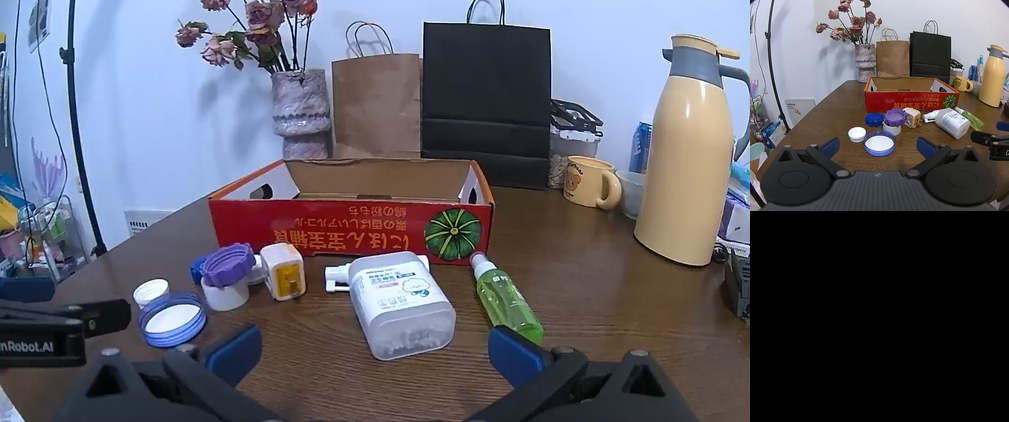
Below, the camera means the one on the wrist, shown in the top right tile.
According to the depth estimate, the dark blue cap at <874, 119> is 32.7cm from the camera.
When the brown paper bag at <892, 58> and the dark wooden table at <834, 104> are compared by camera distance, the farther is the brown paper bag.
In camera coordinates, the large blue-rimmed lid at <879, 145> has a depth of 25.6cm.
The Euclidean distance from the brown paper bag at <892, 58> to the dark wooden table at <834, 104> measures 47.4cm.
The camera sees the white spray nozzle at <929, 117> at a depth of 33.2cm.
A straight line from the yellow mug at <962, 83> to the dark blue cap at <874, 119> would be 62.4cm long.
